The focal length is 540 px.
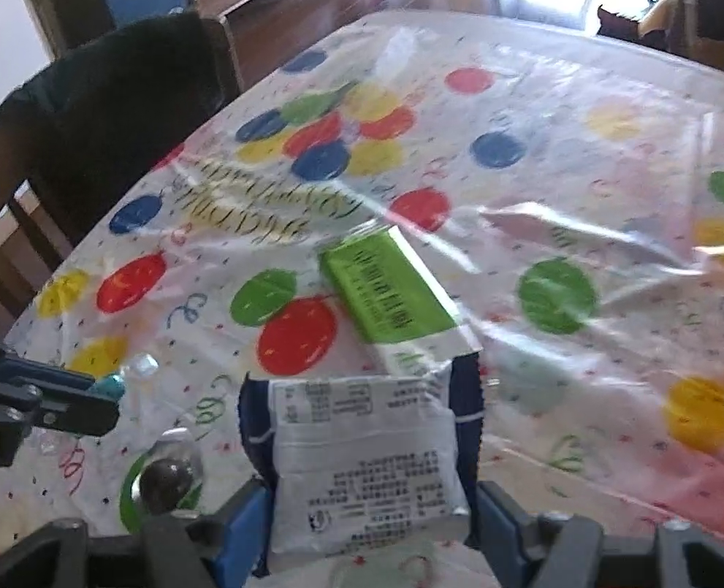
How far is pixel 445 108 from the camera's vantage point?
0.425 metres

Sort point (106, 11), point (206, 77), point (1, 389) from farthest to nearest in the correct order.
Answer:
point (106, 11)
point (206, 77)
point (1, 389)

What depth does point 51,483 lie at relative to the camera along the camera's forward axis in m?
0.247

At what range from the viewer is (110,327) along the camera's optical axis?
31.2 cm

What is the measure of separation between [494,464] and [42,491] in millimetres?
237

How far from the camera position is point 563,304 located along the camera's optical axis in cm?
28.3

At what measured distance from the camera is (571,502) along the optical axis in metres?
0.212

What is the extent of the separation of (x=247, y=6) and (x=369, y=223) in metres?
2.995

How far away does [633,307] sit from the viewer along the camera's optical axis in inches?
10.91

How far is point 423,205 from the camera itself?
0.348 m

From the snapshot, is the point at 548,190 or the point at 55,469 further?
the point at 548,190

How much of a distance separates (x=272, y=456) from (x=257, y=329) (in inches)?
6.30

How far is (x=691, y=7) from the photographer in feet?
4.608

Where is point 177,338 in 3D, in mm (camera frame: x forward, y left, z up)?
(300, 106, -24)

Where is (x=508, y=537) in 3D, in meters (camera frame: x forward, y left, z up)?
(0.095, -0.029, -0.047)

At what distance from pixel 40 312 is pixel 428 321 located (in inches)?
10.48

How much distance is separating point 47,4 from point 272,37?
112.7cm

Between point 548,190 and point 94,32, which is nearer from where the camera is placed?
point 548,190

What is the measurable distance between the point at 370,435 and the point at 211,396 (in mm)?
152

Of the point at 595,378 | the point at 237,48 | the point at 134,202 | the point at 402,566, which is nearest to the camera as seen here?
the point at 402,566

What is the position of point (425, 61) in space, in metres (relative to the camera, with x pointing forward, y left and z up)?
(0.486, -0.059, 0.224)

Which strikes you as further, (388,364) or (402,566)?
(388,364)

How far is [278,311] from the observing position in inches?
11.93
